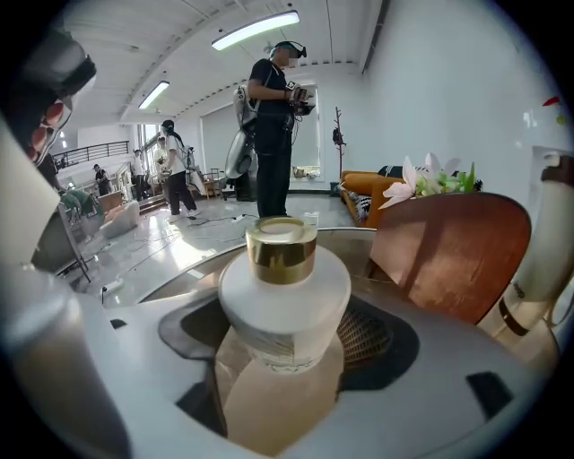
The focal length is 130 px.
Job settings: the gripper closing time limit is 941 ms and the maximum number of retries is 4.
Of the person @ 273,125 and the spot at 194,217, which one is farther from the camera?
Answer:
The spot at 194,217
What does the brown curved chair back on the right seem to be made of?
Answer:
Wood
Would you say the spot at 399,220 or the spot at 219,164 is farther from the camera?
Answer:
The spot at 219,164
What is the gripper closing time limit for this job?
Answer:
941 ms
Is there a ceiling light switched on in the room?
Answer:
Yes, it is on.
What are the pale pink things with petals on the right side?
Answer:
Flowers
